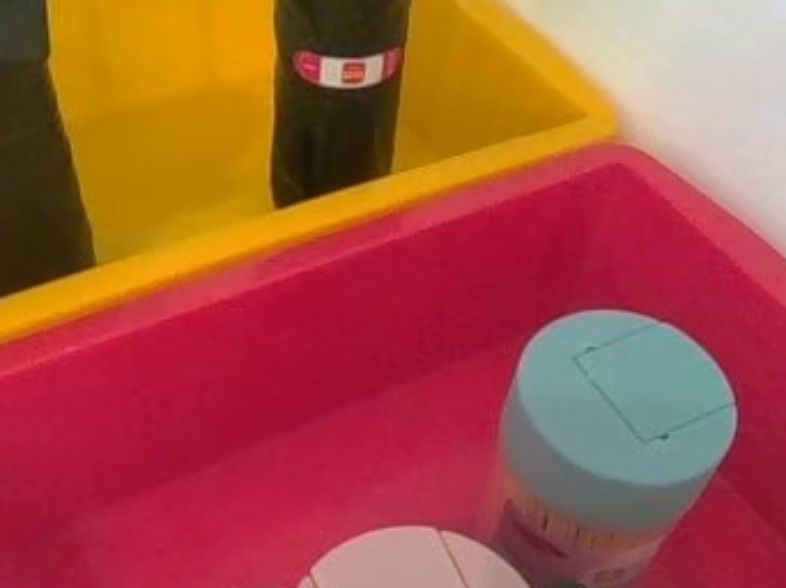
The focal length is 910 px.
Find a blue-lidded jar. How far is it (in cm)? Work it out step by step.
Position in the image: (614, 407)
Opposite edges: (501, 419), (704, 487)
Span in the image = √((704 − 501)² + (487 − 419)²) = 214 px
True span ≈ 4.4 cm
Depth = focal length × true span ÷ span in the image = 910 × 4.4 ÷ 214 = 18.7 cm
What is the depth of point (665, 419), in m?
0.191
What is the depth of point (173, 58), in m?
0.364
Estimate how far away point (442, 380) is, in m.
0.300
